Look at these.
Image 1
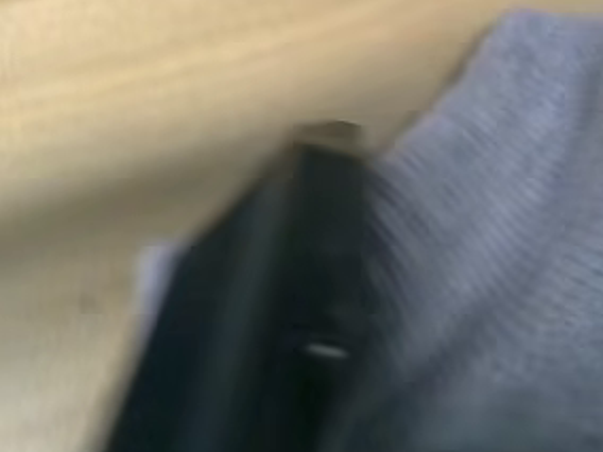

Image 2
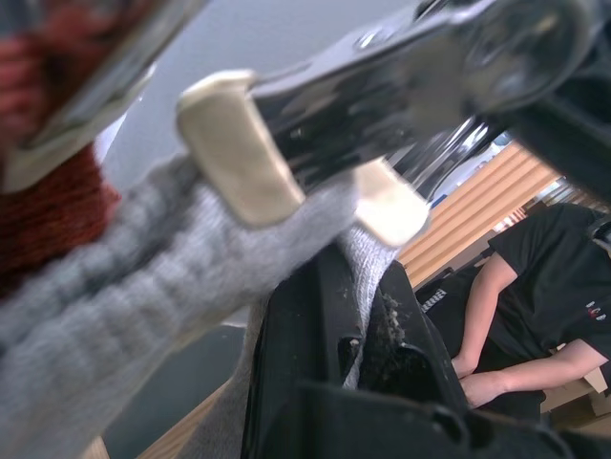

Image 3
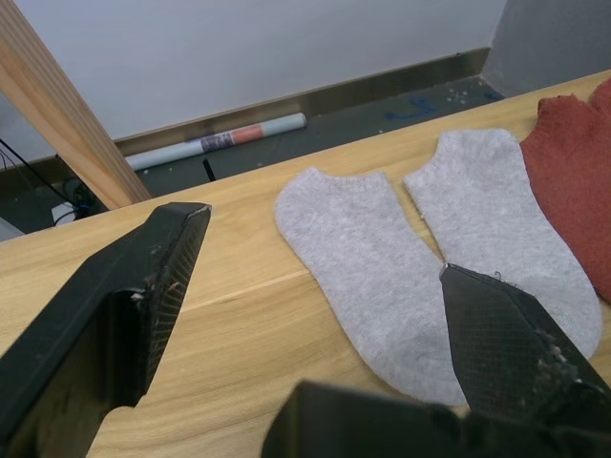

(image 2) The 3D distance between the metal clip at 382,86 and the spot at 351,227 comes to 25 mm.
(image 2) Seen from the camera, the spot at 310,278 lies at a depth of 67 mm.
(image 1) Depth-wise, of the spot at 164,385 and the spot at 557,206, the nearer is the spot at 164,385.
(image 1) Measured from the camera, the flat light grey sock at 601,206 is 83 mm away.
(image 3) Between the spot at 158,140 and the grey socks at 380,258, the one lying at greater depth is the spot at 158,140.
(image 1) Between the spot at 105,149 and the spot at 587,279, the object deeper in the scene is the spot at 105,149.
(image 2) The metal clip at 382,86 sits 63 mm from the camera.
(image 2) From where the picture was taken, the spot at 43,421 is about 64 mm away.
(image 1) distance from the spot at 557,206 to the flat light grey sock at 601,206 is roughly 7 mm
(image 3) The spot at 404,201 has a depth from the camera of 278 mm.
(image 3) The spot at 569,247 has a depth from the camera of 226 mm.
